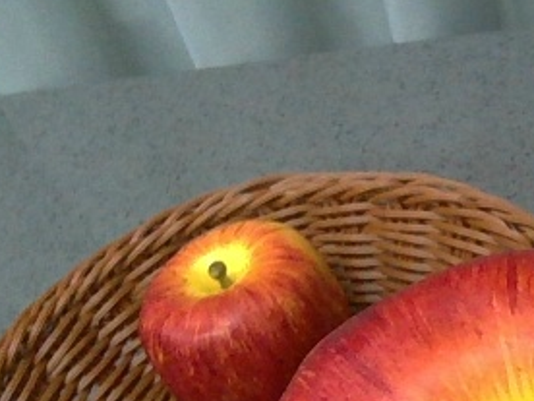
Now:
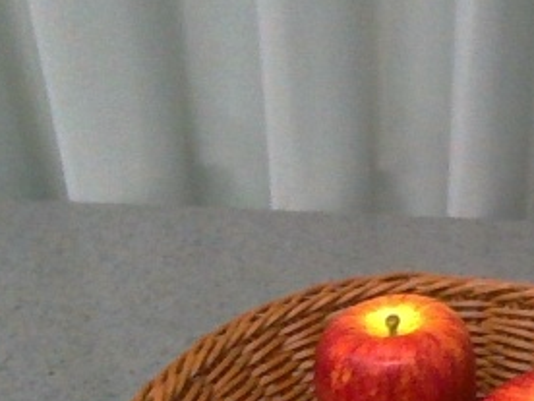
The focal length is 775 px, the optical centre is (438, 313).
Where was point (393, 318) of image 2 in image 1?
[218, 266]
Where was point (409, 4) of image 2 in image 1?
out of view
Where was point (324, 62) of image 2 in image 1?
out of view
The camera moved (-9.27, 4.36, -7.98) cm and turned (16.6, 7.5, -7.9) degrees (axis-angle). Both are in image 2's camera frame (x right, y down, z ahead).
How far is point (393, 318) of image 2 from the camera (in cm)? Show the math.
Same point in image 1: (218, 266)
Lens distortion: small
With the camera's turn undone = (218, 266) rotated by (-16.6, -7.5, 7.9) degrees = (91, 457)
Disparity in x = 91 − 393 = -302 px
Pixels from centre = 91 − 438 = -347 px
Depth = (focal length × move right − pixels from centre × move ahead) ÷ disparity = (775 × (-9.27) − (-347) × (-7.98)) ÷ (-302) = (-7184.25 − 2769.06) ÷ (-302) = -9953.31 ÷ (-302) = 33.0 cm
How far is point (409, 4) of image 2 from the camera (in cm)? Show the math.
Same point in image 1: out of view, so can't triangulate
Depth ≈ 57.5 cm
